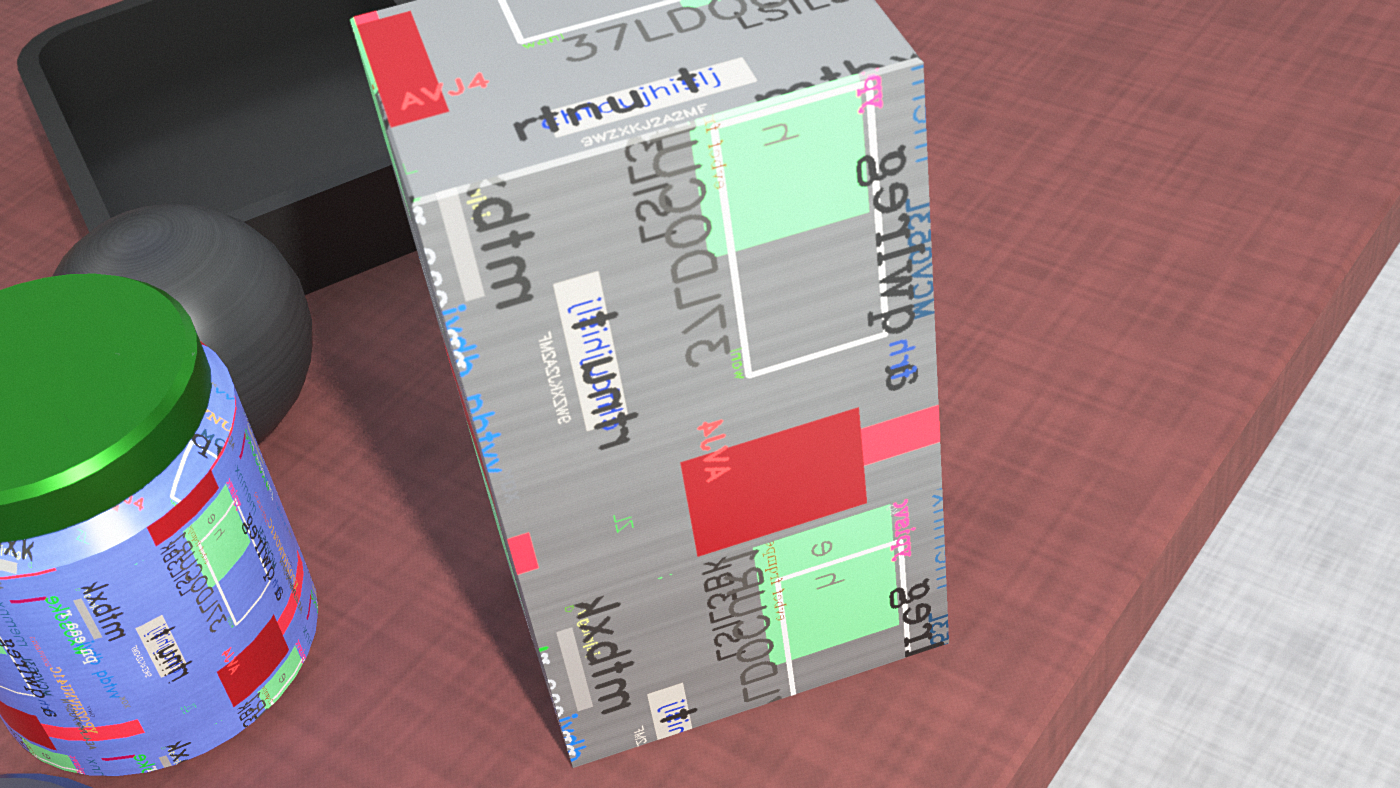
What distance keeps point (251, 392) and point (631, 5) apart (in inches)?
7.36

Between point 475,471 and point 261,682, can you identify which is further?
point 475,471

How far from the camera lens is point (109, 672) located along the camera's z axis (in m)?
0.41

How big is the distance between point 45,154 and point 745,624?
1.221 feet

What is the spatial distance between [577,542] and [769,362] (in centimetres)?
5.7

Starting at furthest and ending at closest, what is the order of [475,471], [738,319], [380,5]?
[380,5] > [475,471] > [738,319]

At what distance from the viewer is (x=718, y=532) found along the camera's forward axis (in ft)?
1.29

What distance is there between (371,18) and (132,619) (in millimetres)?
146

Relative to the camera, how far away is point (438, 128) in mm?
334

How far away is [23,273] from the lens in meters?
0.61

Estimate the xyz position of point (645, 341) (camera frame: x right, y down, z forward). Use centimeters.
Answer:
(-1.1, -1.0, 35.4)

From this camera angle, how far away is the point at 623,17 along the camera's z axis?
1.162 feet

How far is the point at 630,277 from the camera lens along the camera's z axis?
34.3 cm

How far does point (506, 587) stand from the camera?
47.7 cm

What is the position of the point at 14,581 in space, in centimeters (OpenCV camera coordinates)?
(-14.8, 4.0, 39.1)

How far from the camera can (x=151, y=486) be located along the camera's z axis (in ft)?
1.31

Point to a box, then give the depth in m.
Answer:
(683, 335), 0.356 m

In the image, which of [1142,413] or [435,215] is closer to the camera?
[435,215]
